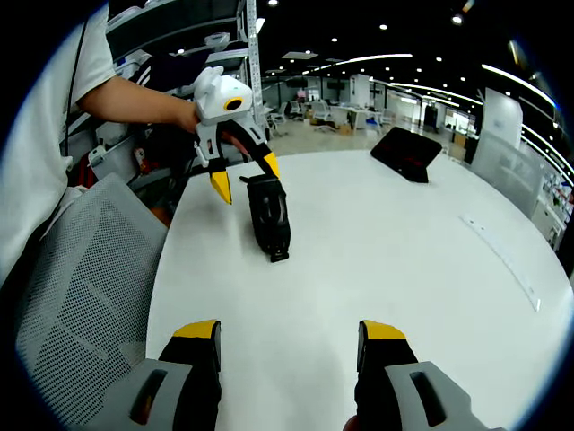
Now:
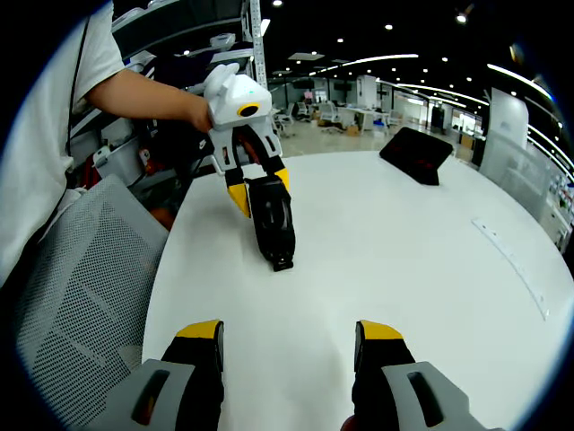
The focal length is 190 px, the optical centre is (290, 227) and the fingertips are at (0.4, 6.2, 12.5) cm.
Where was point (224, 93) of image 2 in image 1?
[212, 91]
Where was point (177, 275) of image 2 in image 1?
[177, 271]
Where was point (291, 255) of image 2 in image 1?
[287, 246]
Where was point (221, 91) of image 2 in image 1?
[210, 89]
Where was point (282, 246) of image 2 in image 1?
[279, 238]
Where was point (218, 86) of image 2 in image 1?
[206, 85]
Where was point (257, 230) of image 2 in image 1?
[255, 224]
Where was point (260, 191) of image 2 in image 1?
[258, 188]
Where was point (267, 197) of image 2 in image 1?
[265, 193]
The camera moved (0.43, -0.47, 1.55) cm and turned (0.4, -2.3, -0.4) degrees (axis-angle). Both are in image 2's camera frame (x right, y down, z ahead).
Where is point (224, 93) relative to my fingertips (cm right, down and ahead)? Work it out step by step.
Match in image 1: (212, 91)
Lens distortion: too large to triangulate
Depth ≈ 16.9 cm
Right of the camera ≈ -7.5 cm
Down from the camera ≈ -15.3 cm
Offset = (right, down, depth) - fingertips = (-7.5, -15.3, 16.9) - (0.4, 6.2, 12.5) = (-7.9, -21.5, 4.4) cm
Would the fingertips close on that exact spot? no
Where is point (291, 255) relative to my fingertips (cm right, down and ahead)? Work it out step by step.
Match in image 1: (287, 246)
Lens distortion: small
Without the rotation = (287, 246) rotated by (-0.4, 2.3, 0.4) degrees = (294, 247)
Shift in y = 247 - 255 = -8 px, too small to triangulate
Depth ≈ 22.3 cm
Right of the camera = (x - centre x) × depth / focal length = (291 - 290) × 22.3 / 190 = 0.1 cm
Down from the camera = (y - centre y) × depth / focal length = (255 - 227) × 22.3 / 190 = 3.3 cm
Offset = (right, down, depth) - fingertips = (0.1, 3.3, 22.3) - (0.4, 6.2, 12.5) = (-0.3, -2.9, 9.8) cm
Would the fingertips close on that exact spot? no
